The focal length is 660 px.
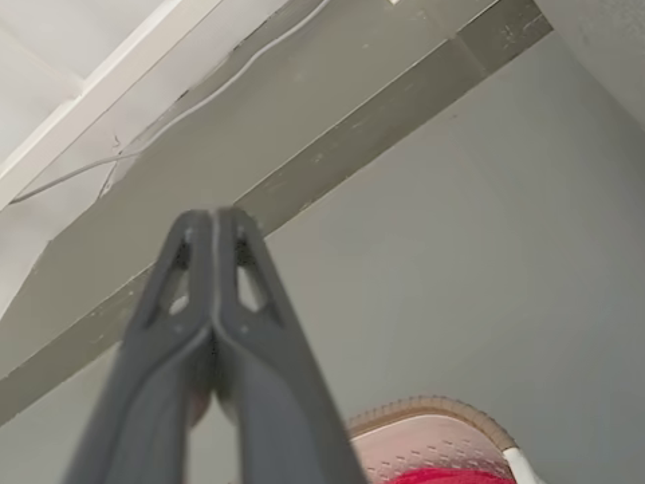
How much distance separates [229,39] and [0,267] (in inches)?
21.37

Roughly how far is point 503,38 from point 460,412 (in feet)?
1.394

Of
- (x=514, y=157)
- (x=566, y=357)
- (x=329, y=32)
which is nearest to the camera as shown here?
(x=566, y=357)

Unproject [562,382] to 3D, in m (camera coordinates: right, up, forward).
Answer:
(0.171, -0.101, 0.533)

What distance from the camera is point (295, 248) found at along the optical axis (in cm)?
78.1

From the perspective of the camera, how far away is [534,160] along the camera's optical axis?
2.091 feet

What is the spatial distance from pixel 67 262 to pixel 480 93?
0.663 meters

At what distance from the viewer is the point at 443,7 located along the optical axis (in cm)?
70.8

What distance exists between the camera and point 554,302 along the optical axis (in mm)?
565

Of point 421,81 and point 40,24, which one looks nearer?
point 421,81

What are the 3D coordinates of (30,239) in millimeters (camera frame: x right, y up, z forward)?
(-501, 0, 1071)

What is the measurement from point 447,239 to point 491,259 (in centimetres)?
5.2

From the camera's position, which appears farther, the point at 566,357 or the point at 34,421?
the point at 34,421

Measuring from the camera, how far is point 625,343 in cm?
51.9

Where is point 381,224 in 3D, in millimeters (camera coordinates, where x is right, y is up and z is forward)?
(60, 19, 715)

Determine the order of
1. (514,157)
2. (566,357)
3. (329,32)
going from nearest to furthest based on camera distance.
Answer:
1. (566,357)
2. (514,157)
3. (329,32)

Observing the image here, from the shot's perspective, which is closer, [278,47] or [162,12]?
[162,12]

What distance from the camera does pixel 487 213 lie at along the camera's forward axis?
25.26 inches

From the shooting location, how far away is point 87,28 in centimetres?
96.6

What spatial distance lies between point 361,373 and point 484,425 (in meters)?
0.256

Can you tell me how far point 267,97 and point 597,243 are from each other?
0.445 meters

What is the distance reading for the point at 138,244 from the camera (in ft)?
2.885

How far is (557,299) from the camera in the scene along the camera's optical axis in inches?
22.23
